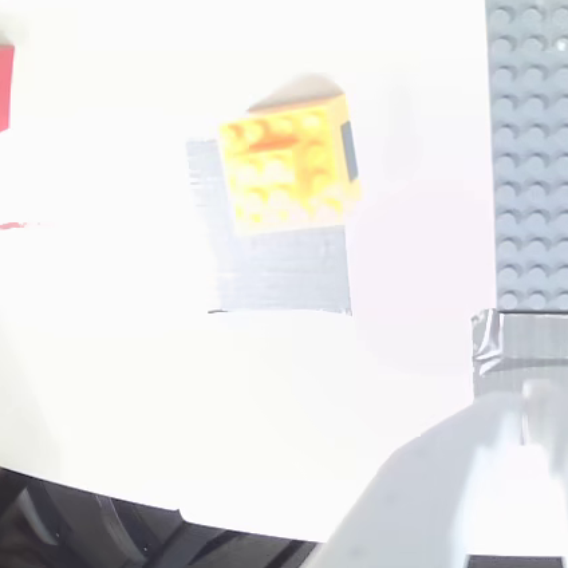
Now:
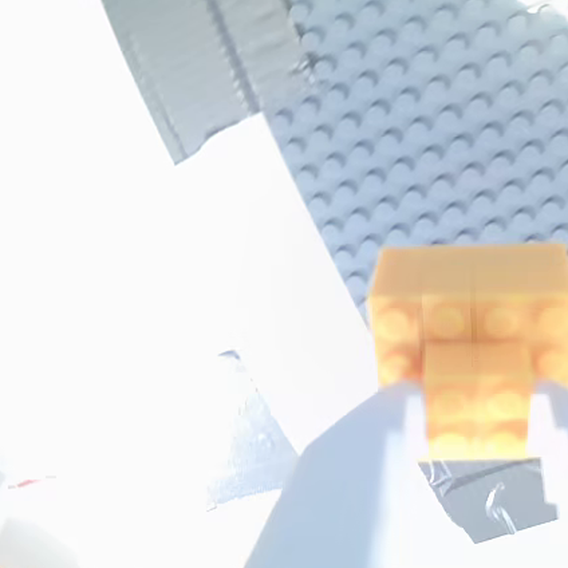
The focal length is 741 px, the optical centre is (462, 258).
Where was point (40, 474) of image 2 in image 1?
[33, 226]
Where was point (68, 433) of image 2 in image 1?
[92, 183]
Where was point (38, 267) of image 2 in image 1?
out of view
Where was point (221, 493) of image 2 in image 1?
[236, 301]
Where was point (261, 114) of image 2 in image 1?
out of view
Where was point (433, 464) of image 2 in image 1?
[487, 337]
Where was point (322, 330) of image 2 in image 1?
[442, 145]
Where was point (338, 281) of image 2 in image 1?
[483, 100]
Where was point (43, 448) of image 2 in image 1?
[52, 194]
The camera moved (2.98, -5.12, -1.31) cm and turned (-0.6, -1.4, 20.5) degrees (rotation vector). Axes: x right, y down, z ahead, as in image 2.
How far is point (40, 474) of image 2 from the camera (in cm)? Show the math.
In image 1: (33, 226)
Lens distortion: too large to triangulate
Estimated depth ≈ 24.9 cm
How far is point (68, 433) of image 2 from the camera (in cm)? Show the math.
In image 1: (92, 183)
Lens distortion: too large to triangulate
Estimated depth ≈ 23.8 cm
